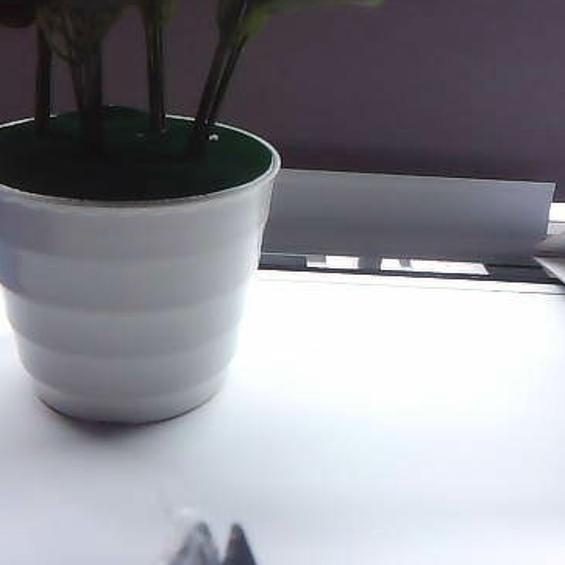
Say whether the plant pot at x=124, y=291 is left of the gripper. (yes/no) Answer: yes
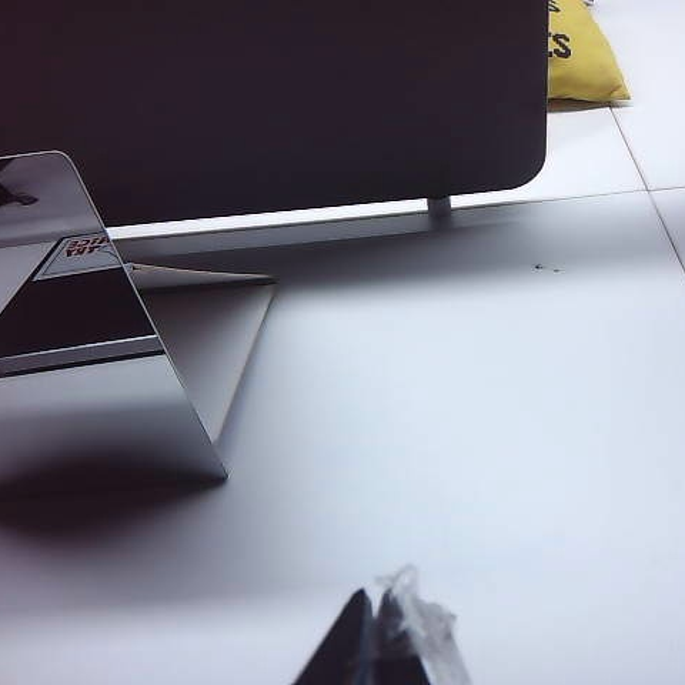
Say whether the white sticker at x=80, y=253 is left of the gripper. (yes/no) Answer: yes
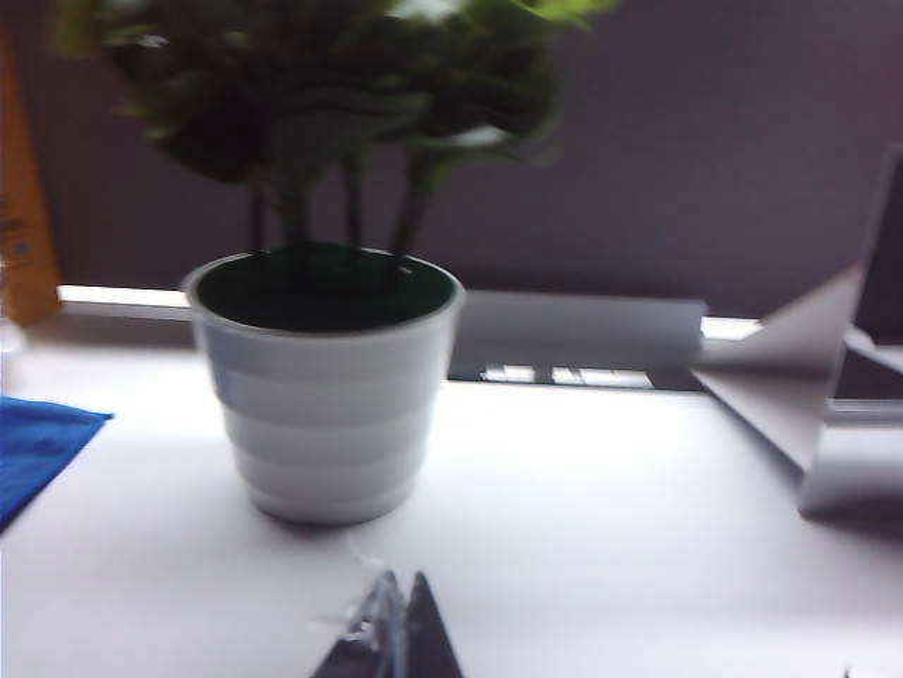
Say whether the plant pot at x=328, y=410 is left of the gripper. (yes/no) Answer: yes
